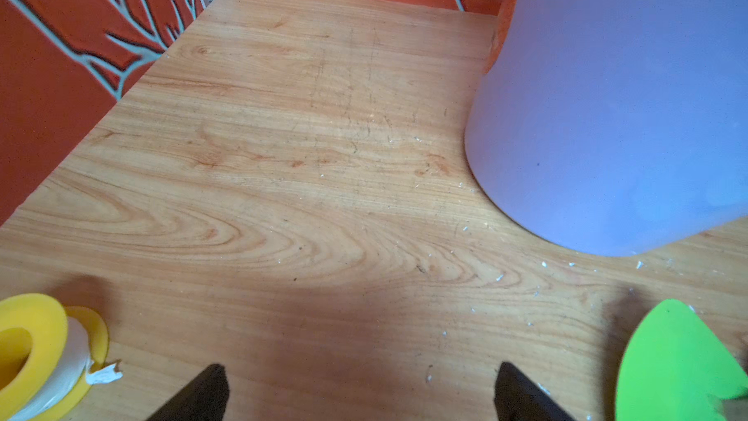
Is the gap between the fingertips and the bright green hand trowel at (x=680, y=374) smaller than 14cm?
No

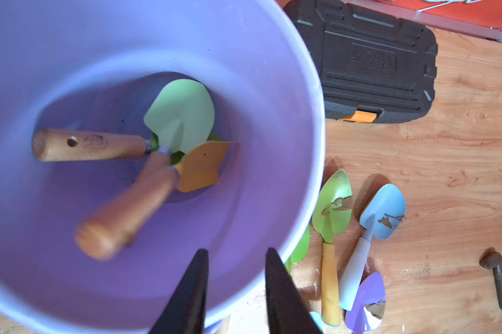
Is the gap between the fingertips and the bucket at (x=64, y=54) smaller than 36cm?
Yes

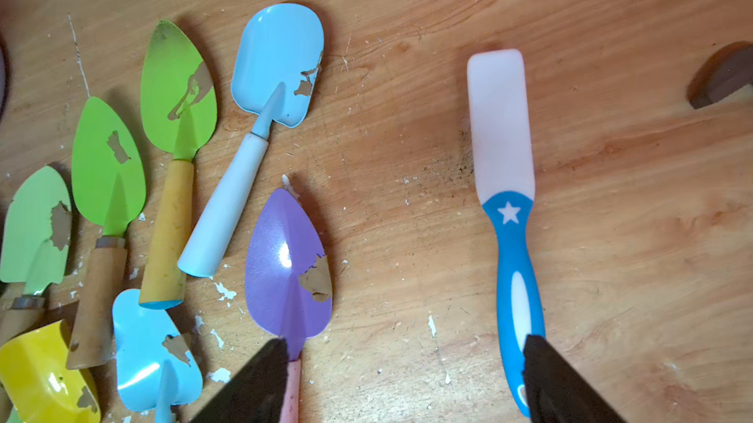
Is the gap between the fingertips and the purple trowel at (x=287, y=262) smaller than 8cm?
No

